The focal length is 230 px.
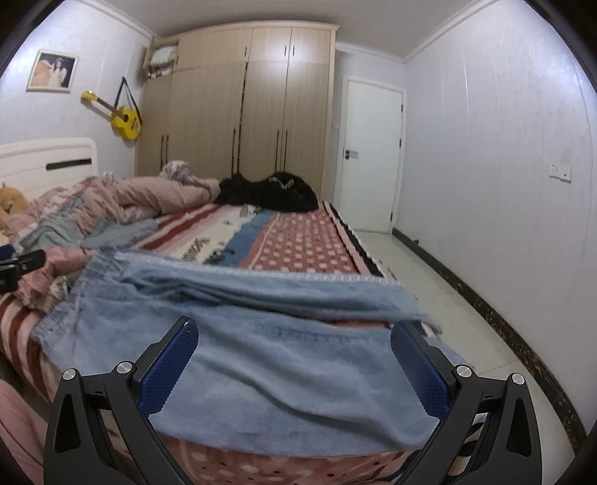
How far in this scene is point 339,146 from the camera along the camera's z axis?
2.58 meters

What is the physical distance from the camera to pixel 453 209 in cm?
164.3

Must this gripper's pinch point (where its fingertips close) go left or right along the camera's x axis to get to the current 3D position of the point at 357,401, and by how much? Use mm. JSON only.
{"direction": "right", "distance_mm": 64}

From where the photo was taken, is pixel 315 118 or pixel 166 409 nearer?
pixel 166 409

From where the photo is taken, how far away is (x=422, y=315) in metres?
0.35

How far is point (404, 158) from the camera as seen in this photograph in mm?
2575

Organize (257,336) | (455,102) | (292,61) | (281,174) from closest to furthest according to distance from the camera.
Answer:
(257,336) < (281,174) < (455,102) < (292,61)

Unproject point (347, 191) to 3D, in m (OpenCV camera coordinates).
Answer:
(0.693, -0.800, 2.808)

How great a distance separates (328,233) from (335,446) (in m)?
0.72

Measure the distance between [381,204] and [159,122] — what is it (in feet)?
9.63

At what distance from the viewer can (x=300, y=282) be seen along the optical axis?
0.46 m

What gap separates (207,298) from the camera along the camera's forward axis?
1.149 feet

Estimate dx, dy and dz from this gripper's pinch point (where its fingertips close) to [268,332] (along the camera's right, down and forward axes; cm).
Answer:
(-3.3, 6.7, 16.4)

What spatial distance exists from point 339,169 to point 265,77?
1.43 metres

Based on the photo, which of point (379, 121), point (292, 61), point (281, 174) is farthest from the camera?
point (379, 121)

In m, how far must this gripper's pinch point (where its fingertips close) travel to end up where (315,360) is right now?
0.15

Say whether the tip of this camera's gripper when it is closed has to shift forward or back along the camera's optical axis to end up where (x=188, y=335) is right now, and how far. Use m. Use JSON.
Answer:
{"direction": "back", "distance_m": 0.029}

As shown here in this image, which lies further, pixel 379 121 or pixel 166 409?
pixel 379 121

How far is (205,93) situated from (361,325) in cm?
253.0

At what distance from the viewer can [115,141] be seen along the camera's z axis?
1.65 m

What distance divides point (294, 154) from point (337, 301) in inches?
80.51

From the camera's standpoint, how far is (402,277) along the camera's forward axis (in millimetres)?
1761

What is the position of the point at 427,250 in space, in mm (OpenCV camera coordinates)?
(1393, -39, 2102)

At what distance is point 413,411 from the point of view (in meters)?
0.18

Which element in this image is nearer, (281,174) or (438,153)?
(281,174)

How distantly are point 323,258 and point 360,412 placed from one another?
0.44 m

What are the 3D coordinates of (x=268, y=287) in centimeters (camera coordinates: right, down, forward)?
(-4.5, 6.0, 41.6)
